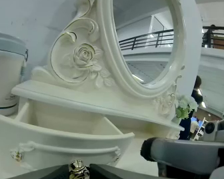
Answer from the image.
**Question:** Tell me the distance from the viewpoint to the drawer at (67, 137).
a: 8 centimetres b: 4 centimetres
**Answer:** a

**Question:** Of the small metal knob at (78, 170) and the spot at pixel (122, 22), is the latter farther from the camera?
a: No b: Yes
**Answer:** b

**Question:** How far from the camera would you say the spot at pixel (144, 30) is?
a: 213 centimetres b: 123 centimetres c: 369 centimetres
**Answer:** c

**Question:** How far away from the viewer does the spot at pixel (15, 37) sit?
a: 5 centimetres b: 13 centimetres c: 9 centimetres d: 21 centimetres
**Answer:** b

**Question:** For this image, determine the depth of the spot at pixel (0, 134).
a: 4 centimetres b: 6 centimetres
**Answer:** b

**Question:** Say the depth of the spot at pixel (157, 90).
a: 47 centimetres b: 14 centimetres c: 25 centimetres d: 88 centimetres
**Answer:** a

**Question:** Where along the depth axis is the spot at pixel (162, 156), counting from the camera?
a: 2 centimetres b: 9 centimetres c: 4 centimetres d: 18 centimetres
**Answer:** b

